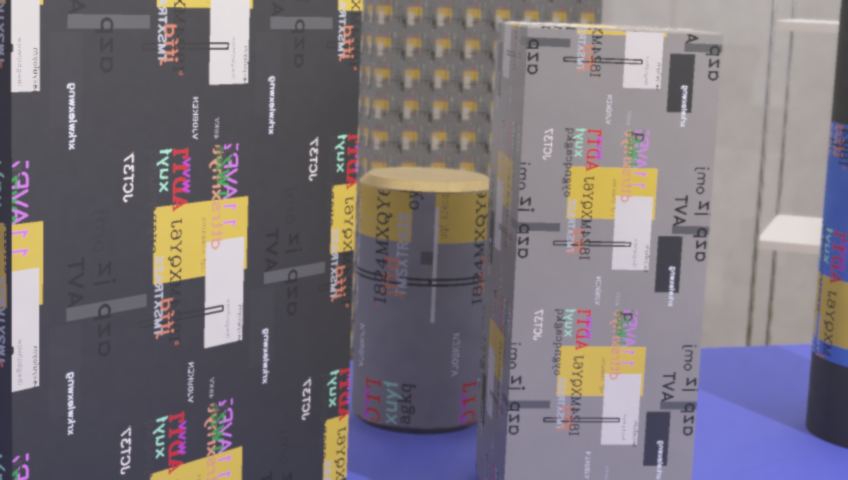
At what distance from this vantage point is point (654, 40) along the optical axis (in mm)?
598

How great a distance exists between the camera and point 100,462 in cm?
53.6

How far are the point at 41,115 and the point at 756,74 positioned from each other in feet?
11.113

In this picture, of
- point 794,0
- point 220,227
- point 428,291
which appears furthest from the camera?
point 794,0

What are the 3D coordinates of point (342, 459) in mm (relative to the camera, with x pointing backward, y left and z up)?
(-646, 34, -91)

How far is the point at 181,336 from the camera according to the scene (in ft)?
1.837

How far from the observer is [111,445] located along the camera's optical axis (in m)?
0.539

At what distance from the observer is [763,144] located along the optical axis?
211.0 cm

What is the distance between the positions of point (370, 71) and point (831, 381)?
3038mm

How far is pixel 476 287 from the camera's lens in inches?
29.20

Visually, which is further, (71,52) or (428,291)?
(428,291)

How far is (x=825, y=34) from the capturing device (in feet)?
12.047

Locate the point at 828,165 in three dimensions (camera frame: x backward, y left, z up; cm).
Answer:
(-76.2, -19.8, 3.7)

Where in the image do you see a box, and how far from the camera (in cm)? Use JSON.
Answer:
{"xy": [596, 250], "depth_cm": 60.9}

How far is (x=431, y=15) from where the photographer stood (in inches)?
145.51

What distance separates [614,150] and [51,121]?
220 mm

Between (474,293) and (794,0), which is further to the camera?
(794,0)

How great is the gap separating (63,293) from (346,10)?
0.558 feet
